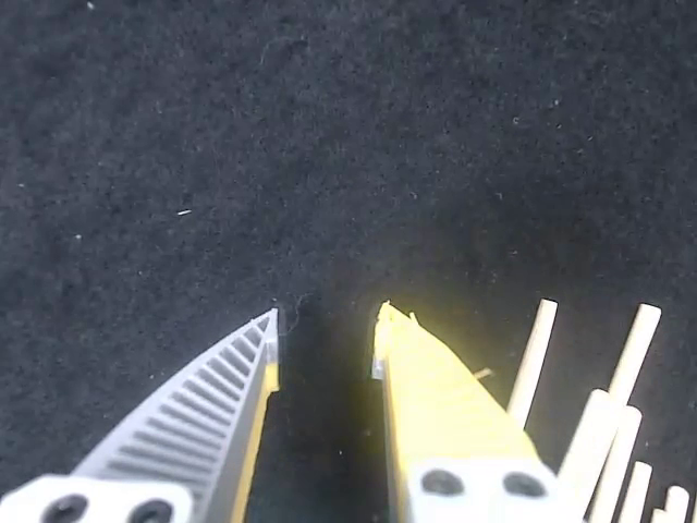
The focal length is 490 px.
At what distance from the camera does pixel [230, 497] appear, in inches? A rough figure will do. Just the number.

3

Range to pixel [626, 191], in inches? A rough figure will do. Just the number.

6

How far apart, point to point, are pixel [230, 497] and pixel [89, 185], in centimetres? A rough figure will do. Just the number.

8

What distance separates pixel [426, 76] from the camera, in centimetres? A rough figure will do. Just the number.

13

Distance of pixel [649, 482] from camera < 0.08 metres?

No.

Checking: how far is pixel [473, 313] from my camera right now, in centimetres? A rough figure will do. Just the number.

14

